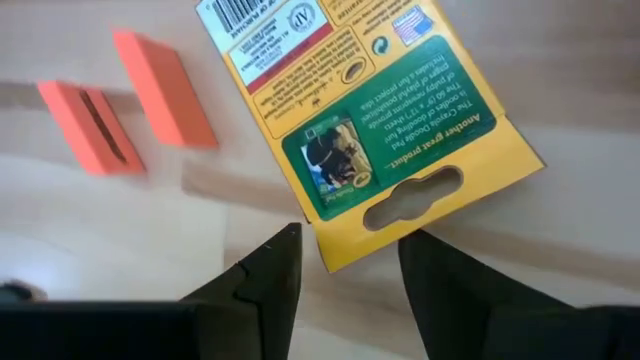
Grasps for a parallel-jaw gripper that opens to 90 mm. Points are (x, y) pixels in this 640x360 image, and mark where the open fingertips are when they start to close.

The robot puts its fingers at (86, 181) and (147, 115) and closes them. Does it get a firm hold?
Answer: Yes

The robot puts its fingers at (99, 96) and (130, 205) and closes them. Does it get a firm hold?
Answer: No

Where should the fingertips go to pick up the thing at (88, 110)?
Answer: [[90, 181], [125, 82]]

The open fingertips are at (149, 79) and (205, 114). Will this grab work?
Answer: No

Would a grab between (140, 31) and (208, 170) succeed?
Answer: Yes

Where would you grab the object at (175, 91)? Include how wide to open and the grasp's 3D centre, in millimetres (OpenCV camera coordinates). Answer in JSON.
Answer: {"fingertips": [[134, 122], [222, 59]], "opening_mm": 55, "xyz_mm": [-62, -38, 139]}

